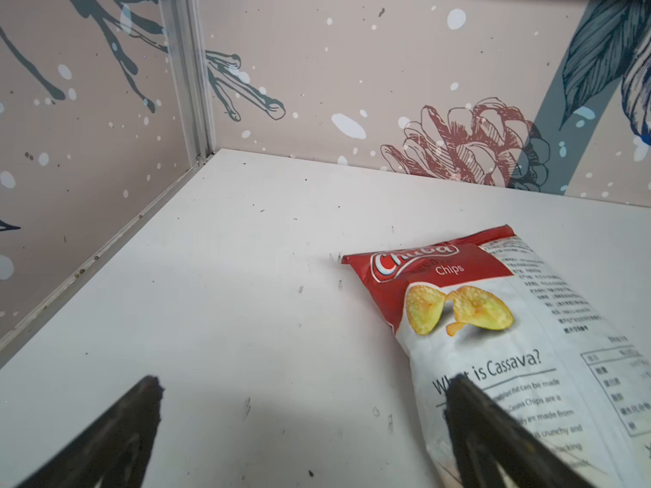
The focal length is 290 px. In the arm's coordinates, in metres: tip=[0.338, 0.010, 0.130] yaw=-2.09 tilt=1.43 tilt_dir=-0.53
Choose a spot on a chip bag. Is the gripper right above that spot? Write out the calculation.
Chip bag: pixel (494, 328)
Spot straight below the gripper: below the picture
Error right in the picture ~ 0.123 m
Error up in the picture ~ 0.062 m
Picture right, in the arm's axes = (cos(yaw), sin(yaw)) = (cos(-2.09), sin(-2.09)) = (-0.496, -0.868)
Picture up, in the arm's axes = (-sin(yaw), cos(yaw)) = (0.868, -0.496)
Move = error right * picture right + error up * picture up = 0.123 * (-0.496, -0.868) + 0.062 * (0.868, -0.496) = (-0.007, -0.138) m
New position = tip + move = (0.338, 0.010) + (-0.007, -0.138) = (0.331, -0.128) m
Length of the move = sqrt((-0.007)**2 + (-0.138)**2) = 0.138 m
Lined up (within 0.02 m)? 0.138 >= 0.02, so no
